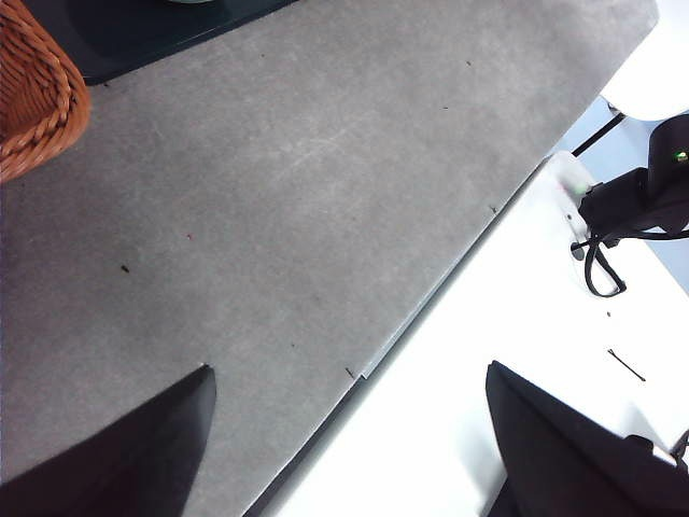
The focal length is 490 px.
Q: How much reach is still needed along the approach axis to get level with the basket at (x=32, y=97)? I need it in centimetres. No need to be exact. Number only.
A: 15
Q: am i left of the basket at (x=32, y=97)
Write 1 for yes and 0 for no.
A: 0
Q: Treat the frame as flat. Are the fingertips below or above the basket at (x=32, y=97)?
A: below
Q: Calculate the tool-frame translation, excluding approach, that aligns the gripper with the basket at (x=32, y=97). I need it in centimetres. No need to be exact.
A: 16 to the left, 6 up
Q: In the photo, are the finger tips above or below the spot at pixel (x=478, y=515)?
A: above
